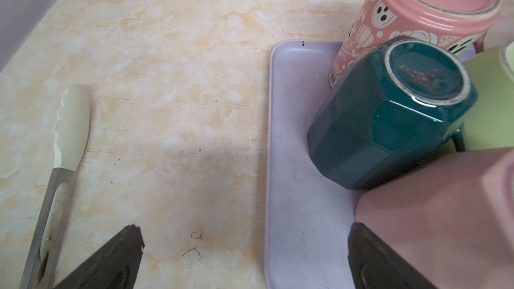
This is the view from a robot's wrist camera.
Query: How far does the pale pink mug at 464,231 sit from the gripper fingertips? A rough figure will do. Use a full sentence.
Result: From the fingertips, the distance to the pale pink mug at 464,231 comes to 0.11 m.
